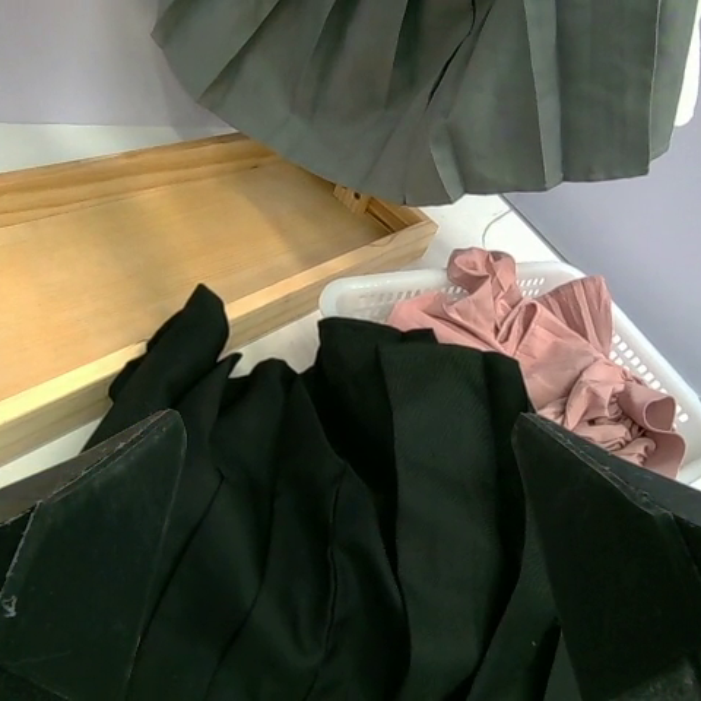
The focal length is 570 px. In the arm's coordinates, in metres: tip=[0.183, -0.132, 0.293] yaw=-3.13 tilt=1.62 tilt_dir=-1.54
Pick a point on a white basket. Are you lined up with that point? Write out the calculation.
White basket: pixel (368, 298)
Going straight down, the gripper lands at: (209, 665)
Gap right in the image: about 0.079 m
Gap up in the image: about 0.291 m
Image right, in the arm's axes = (cos(yaw), sin(yaw)) = (cos(-3.13), sin(-3.13)) = (-1.000, -0.012)
Image up, in the arm's axes = (-sin(yaw), cos(yaw)) = (0.012, -1.000)
Move = gap right * image right + gap up * image up = 0.079 * (-1.000, -0.012) + 0.291 * (0.012, -1.000) = (-0.076, -0.292) m
New position = tip + move = (0.183, -0.132) + (-0.076, -0.292) = (0.107, -0.424) m
Length of the move = sqrt((-0.076)^2 + (-0.292)^2) = 0.302 m
Lined up (within 0.02 m)? 0.302 >= 0.02, so no
